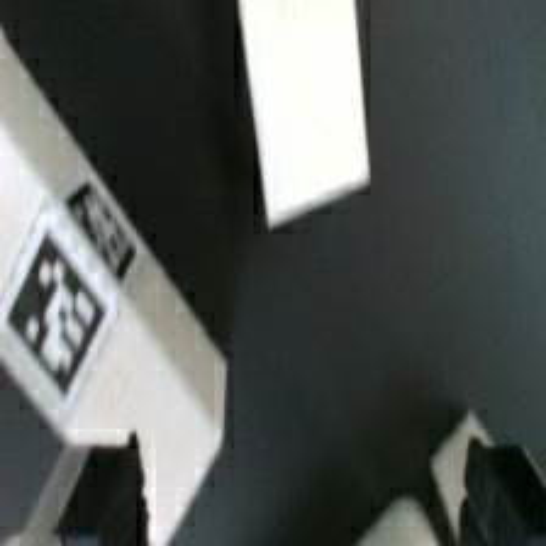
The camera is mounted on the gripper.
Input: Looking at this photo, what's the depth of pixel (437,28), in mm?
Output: From the viewpoint of this photo, pixel (437,28) is 136 millimetres away.
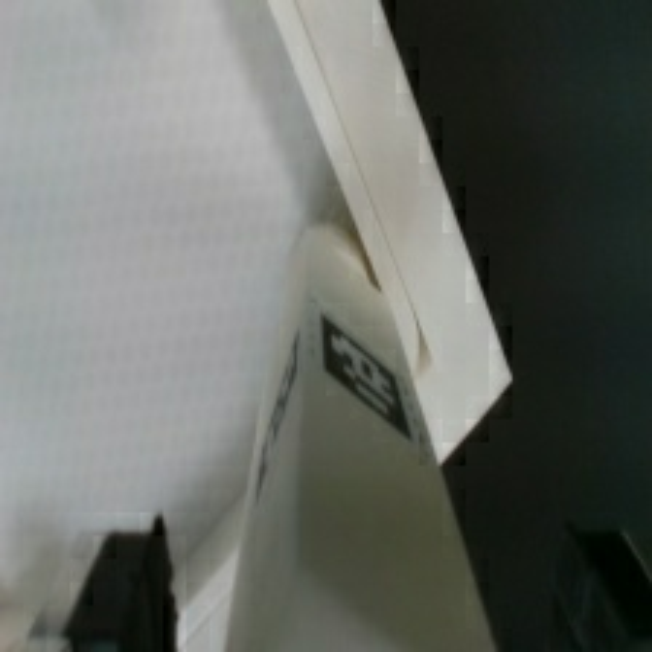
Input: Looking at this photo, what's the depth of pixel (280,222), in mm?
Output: From the viewpoint of this photo, pixel (280,222) is 174 millimetres away.
